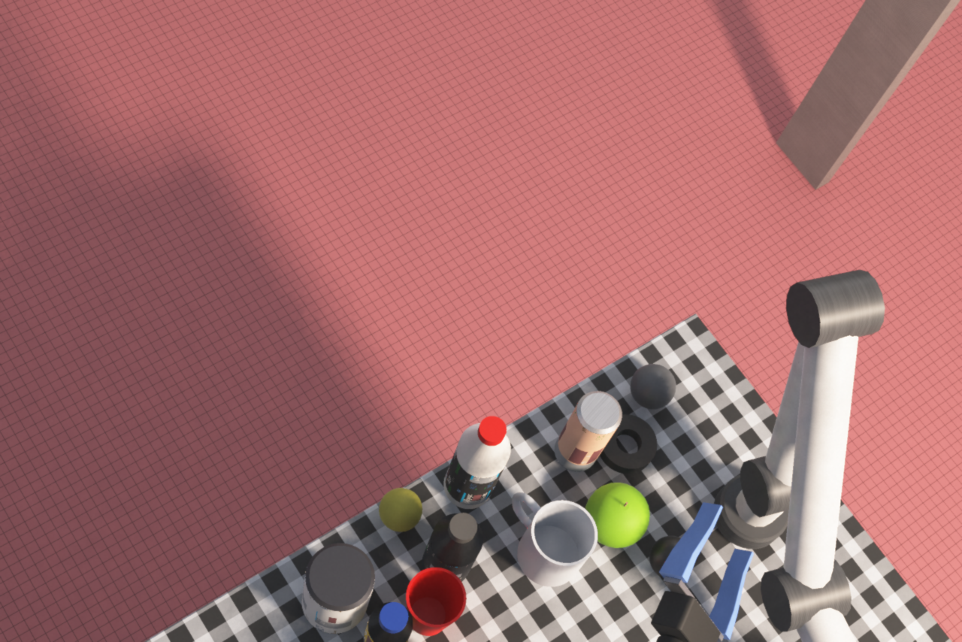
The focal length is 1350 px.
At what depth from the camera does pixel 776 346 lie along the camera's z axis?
2808 mm

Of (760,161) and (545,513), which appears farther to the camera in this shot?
(760,161)

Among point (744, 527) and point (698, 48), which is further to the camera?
point (698, 48)

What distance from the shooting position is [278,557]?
2.451 metres

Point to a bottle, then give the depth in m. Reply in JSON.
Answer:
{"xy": [454, 544], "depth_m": 1.457}

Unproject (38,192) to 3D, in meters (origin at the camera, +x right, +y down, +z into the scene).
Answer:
(-0.884, -0.256, 2.699)

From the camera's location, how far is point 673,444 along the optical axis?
1683mm

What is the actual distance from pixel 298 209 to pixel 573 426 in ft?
4.450

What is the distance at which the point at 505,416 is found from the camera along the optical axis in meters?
2.643

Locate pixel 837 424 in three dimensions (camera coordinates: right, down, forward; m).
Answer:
(0.364, 0.105, 1.377)

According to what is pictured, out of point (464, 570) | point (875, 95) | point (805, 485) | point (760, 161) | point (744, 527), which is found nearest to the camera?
point (805, 485)

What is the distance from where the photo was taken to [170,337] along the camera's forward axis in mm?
2607

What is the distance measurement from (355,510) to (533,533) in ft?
3.446

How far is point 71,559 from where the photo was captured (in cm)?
239.2

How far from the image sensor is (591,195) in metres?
2.901

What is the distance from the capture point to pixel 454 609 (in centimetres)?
150.5

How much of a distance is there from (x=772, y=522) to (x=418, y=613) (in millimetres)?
437

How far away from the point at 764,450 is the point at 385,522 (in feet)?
1.621
